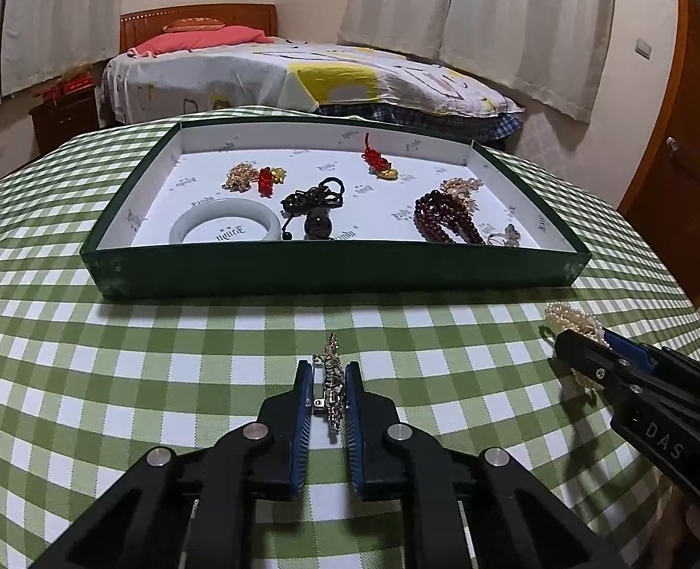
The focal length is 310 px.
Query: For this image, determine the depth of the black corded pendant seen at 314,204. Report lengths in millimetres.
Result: It's about 212 millimetres away.
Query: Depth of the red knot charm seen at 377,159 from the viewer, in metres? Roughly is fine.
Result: It's roughly 0.28 metres from the lens.
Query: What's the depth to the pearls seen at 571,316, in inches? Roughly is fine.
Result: The camera is 6 inches from the pearls seen at 571,316.
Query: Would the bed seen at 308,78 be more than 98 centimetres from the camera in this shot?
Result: No
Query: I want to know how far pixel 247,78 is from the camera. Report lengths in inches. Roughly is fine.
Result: 20 inches or so.
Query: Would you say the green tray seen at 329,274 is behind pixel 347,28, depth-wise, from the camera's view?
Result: No
